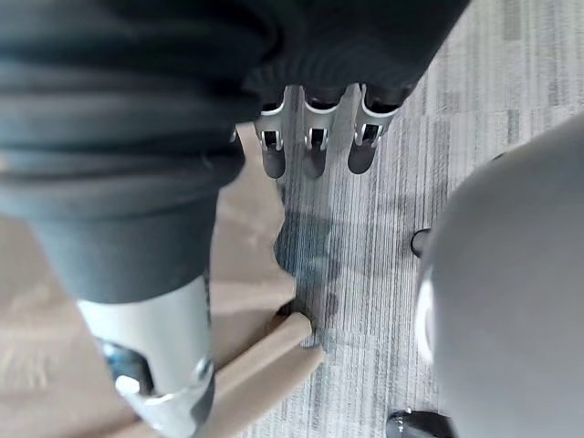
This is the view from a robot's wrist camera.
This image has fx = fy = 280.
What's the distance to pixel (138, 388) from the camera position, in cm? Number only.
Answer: 6
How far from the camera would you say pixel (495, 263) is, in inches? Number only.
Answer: 3
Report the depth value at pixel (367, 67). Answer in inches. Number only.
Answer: 3
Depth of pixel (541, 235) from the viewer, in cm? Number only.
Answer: 6
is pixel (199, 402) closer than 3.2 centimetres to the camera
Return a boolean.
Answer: False
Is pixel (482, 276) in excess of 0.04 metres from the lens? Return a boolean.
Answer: True
